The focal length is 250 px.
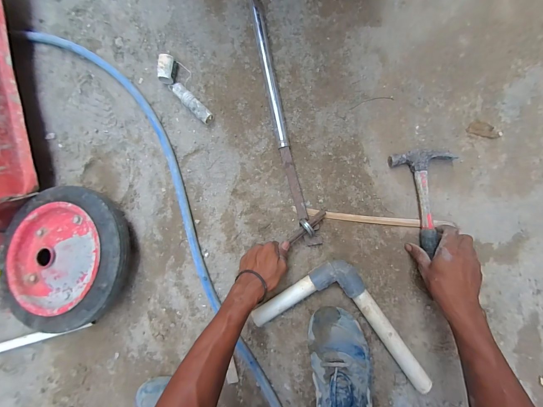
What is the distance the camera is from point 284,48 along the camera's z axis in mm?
524

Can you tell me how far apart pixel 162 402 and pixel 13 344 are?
0.538 metres

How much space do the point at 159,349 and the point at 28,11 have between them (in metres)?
0.842

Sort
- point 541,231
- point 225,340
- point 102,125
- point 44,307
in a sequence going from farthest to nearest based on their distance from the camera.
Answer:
1. point 102,125
2. point 44,307
3. point 541,231
4. point 225,340

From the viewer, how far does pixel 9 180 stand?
508 mm

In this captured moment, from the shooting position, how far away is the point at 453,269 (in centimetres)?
37.6

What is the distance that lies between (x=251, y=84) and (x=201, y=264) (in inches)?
15.64

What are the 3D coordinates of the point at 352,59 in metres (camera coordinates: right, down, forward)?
(0.165, -0.295, 0.506)

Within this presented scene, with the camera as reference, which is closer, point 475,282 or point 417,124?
point 475,282

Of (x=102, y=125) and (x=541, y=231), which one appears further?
(x=102, y=125)

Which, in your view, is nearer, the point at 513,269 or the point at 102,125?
the point at 513,269

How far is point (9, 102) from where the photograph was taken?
1.720ft

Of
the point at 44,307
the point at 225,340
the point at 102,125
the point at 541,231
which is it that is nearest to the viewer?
the point at 225,340

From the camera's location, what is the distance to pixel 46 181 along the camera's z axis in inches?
22.82

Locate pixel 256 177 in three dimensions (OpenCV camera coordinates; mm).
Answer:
(-32, -56, 527)

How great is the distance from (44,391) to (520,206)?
1073 mm

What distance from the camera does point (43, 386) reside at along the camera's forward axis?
56.9 cm

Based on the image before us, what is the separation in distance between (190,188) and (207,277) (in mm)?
196

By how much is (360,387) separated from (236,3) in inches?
31.12

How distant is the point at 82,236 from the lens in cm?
51.7

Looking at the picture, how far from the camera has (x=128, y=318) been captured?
0.547 meters

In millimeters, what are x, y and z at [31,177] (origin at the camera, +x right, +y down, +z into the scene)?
(-516, -57, 531)

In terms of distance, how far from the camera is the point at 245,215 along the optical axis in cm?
52.4
